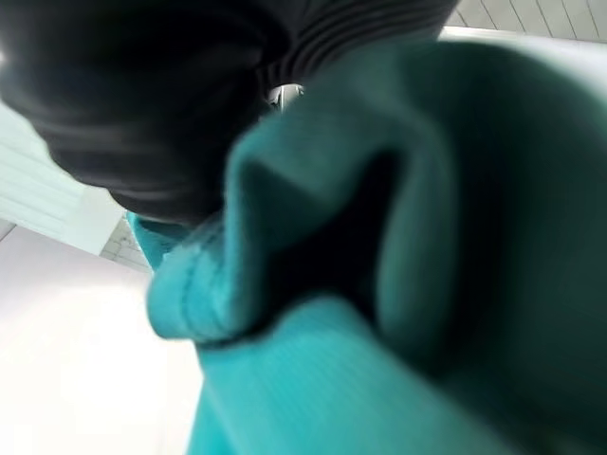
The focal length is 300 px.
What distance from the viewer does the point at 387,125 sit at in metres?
0.050

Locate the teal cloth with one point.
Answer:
(398, 284)

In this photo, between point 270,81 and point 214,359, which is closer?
point 214,359

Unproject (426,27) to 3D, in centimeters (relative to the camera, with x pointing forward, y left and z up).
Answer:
(6.8, -3.2, 4.9)

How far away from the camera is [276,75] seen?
7.7 centimetres

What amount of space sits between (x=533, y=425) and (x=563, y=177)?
1.58 inches

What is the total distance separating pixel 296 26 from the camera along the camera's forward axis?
61 mm

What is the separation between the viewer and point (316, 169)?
0.046 metres

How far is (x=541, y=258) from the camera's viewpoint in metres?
0.052

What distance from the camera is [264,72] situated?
0.074m

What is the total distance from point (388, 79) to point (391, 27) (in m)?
0.021

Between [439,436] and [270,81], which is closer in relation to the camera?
[439,436]

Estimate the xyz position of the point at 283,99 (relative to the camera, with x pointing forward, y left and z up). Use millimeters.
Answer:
(87, 1, 42)

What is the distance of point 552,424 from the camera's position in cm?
3.7

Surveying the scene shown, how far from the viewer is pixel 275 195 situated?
0.145 ft

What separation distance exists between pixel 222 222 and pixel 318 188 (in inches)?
0.97

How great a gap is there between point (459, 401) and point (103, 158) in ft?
0.255
